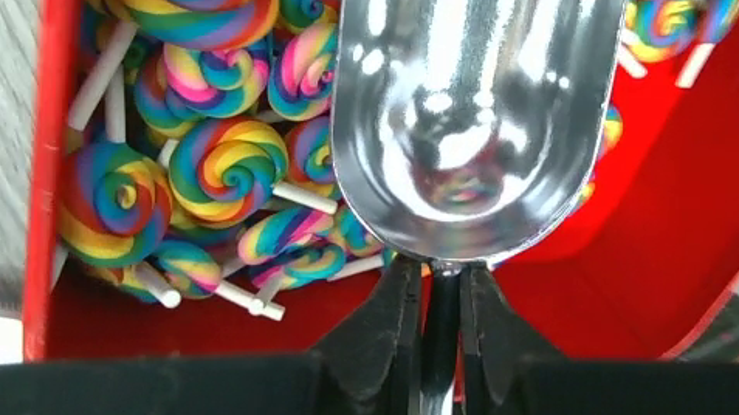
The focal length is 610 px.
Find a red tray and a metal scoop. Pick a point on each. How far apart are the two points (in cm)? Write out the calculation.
Red tray: pixel (711, 161), depth ≈ 20.4 cm
Metal scoop: pixel (474, 81), depth ≈ 12.9 cm
Offset in the image plane ≈ 8.3 cm
Depth offset = 20.4 - 12.9 = 7.5 cm
Straight-line distance = √(offset in the image plane² + depth offset²) = √(8.3² + 7.5²) = 11.2 cm
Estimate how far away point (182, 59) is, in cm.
13.1
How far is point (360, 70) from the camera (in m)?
0.125
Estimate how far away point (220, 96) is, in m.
0.137
